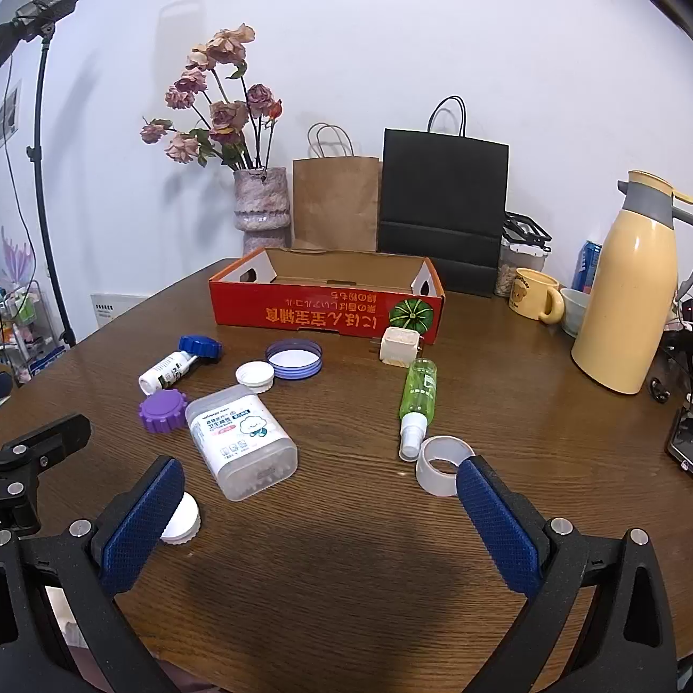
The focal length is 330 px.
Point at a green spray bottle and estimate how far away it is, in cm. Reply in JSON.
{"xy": [419, 391], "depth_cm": 29.4}
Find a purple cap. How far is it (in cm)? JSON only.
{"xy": [161, 412], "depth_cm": 28.3}
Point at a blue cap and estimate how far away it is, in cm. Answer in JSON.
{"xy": [197, 345], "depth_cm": 36.2}
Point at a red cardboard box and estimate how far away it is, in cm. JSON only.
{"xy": [345, 292], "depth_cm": 41.2}
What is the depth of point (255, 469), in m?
0.22
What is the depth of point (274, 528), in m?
0.21
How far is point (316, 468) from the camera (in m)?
0.26
